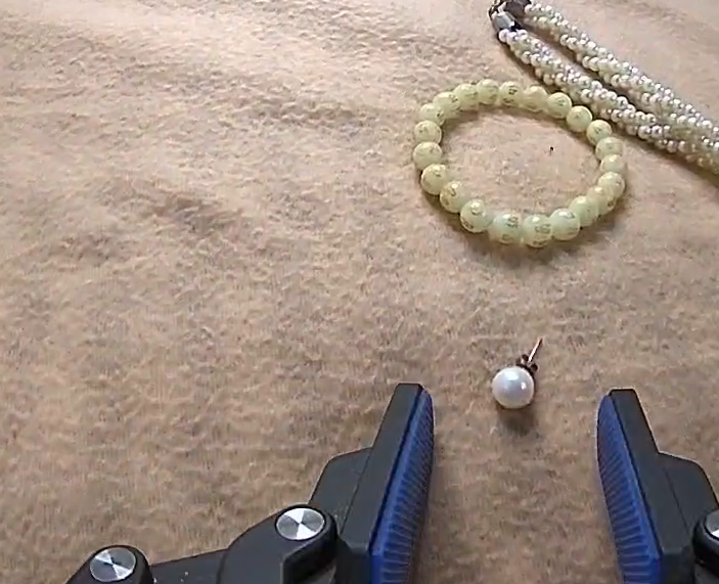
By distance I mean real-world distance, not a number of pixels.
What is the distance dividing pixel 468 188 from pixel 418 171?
0.045 feet

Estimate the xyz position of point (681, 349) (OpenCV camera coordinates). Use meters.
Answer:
(0.076, 0.015, 0.136)

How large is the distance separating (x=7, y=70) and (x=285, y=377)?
13.7cm

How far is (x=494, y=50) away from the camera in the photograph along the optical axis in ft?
0.612

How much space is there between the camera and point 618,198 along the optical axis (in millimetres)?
158

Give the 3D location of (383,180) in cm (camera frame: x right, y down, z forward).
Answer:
(0.6, -2.8, 15.7)

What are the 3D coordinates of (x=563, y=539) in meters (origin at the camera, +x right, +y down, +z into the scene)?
(0.038, 0.050, 0.114)

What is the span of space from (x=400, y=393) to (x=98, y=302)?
7.1 cm

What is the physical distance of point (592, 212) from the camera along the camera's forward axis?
15.2 cm

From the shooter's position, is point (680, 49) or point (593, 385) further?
point (680, 49)

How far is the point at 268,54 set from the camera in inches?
7.02

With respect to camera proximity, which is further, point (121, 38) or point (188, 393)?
point (121, 38)

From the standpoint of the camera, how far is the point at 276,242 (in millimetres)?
146

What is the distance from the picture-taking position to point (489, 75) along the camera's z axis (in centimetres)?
18.1

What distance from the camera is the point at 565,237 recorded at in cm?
15.0

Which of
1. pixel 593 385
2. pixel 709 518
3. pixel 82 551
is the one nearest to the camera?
pixel 709 518

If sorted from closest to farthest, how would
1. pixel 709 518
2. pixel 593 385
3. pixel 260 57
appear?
pixel 709 518 < pixel 593 385 < pixel 260 57

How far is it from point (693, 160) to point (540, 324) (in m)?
0.082

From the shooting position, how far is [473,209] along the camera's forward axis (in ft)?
0.487

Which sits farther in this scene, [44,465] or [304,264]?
[304,264]

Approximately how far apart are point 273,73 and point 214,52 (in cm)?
2.1

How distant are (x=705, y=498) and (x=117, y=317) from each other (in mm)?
120

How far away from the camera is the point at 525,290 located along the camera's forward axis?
0.468 feet
